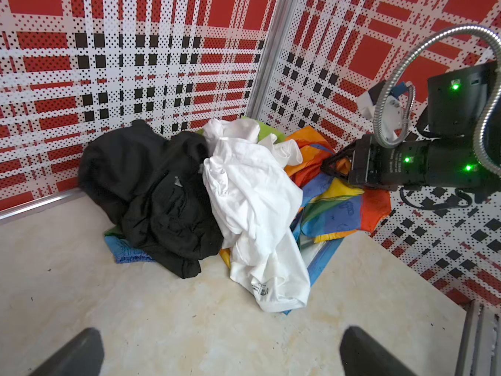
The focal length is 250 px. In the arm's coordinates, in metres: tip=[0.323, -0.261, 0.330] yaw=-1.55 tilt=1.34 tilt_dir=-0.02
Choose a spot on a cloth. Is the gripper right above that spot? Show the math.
Cloth: pixel (138, 170)
Going straight down, the gripper lands: below the picture
Offset right in the picture ≈ -0.109 m
Offset up in the picture ≈ 0.320 m
Picture right, in the arm's axes = (cos(yaw), sin(yaw)) = (cos(-1.55), sin(-1.55)) = (0.021, -1.000)
Picture up, in the arm's axes = (-sin(yaw), cos(yaw)) = (1.000, 0.021)
Move = offset right × picture right + offset up × picture up = -0.109 × (0.021, -1.000) + 0.320 × (1.000, 0.021) = (0.318, 0.116) m
New position = tip + move = (0.323, -0.261) + (0.318, 0.116) = (0.641, -0.145) m
Length of the move = √(0.318² + 0.116²) = 0.338 m
Lined up (within 0.02 m)? 0.338 ≥ 0.02, so no
